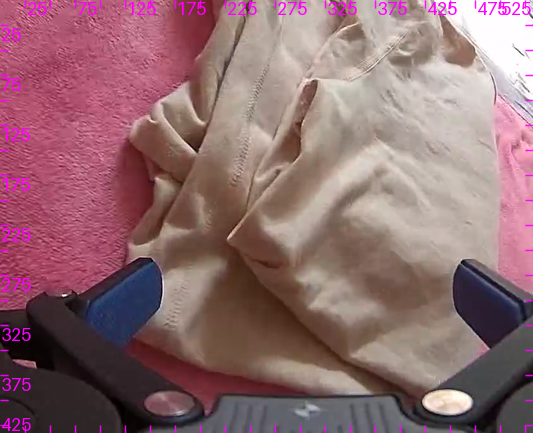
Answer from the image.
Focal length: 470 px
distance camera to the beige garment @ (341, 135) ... 0.221 metres.
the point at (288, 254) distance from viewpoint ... 0.190 metres.
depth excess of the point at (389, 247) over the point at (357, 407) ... 0.170 metres.
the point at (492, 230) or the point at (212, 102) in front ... The point at (212, 102).
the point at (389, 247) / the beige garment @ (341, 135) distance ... 0.062 metres.
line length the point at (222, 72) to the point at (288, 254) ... 0.081 metres.
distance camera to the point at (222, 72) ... 0.194 metres.
